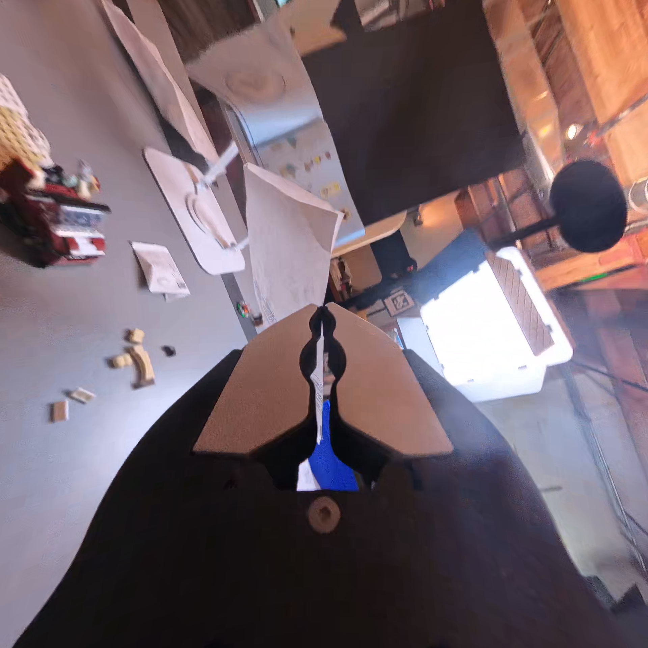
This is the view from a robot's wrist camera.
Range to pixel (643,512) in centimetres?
365.5

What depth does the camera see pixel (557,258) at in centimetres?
293.2

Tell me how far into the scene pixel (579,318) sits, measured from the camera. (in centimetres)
343.8

